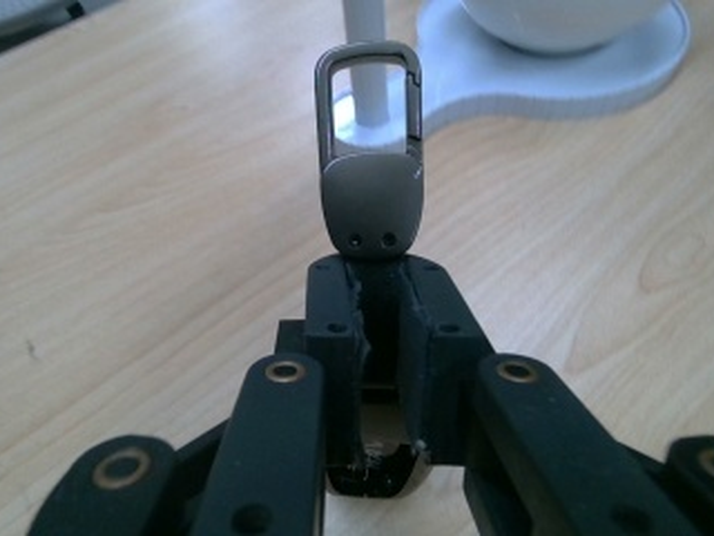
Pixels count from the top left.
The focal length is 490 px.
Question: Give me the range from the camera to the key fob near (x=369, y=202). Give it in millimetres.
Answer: 106

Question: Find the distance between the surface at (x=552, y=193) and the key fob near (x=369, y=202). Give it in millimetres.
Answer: 187

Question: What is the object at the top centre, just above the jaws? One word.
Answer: Carabiner

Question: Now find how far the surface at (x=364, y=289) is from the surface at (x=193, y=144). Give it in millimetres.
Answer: 239

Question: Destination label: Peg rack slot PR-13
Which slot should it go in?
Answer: It should go in slot PR-13.

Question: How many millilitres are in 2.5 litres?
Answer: 2,500 millilitres

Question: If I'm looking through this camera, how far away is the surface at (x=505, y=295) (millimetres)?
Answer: 229

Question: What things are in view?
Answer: Black gripper, metal clip, white rounded object on a white base, white post, table

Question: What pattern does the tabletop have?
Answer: Light wood grain

